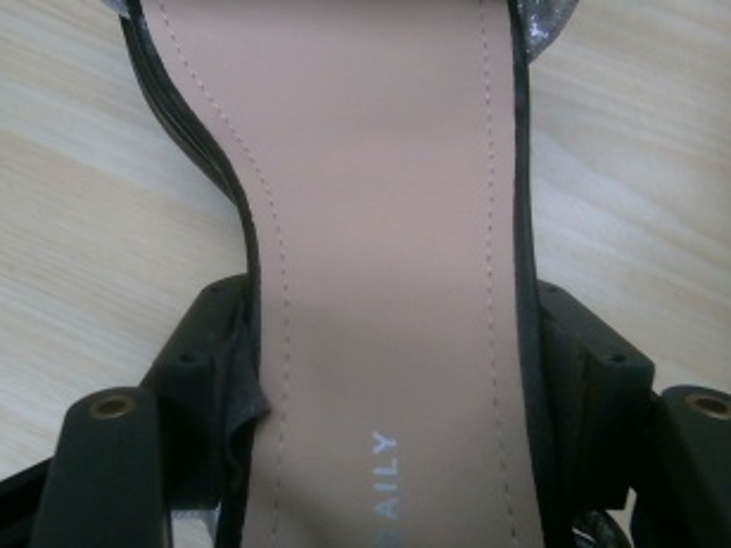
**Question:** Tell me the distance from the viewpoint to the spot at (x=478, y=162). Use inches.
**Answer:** 3.4 in, roughly.

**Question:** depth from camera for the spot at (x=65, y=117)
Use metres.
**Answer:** Roughly 0.156 m.

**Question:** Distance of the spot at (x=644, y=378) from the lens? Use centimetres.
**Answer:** Close to 7.2 cm.

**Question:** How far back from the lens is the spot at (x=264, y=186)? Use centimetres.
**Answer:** The camera is 8.4 cm from the spot at (x=264, y=186).

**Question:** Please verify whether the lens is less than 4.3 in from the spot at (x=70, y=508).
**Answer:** yes

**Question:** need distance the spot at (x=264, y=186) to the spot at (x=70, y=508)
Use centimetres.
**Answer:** About 5.3 cm, straight-line.

